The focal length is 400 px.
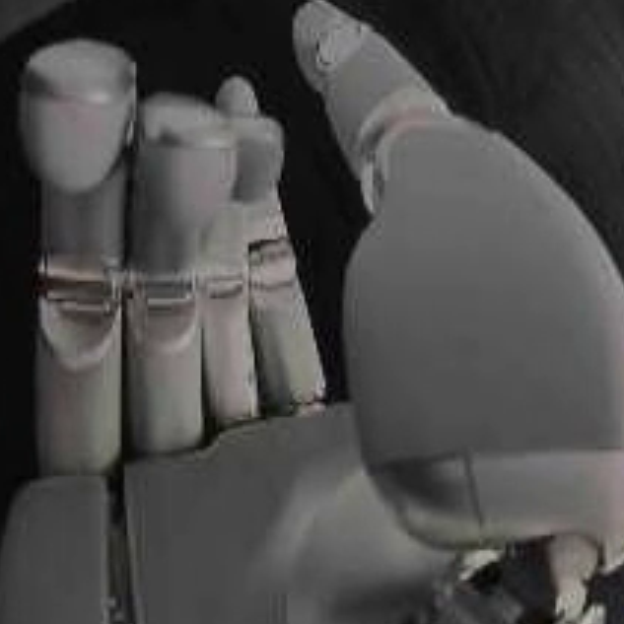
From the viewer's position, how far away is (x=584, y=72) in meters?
1.25

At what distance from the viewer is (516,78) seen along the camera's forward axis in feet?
3.57

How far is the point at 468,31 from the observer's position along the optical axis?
3.352 feet

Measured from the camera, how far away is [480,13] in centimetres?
104.2

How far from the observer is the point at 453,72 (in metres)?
0.99

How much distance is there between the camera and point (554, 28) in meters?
1.19
